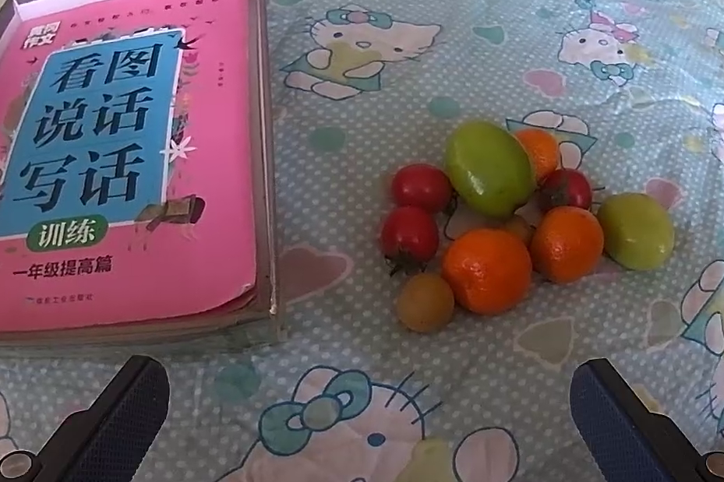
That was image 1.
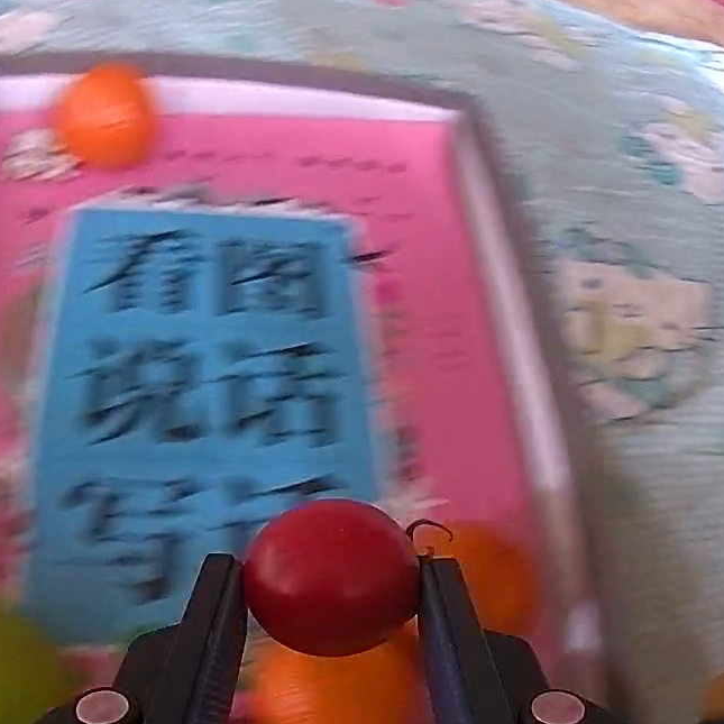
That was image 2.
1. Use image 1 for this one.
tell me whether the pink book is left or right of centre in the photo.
left
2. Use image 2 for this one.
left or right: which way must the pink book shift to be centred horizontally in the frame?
right
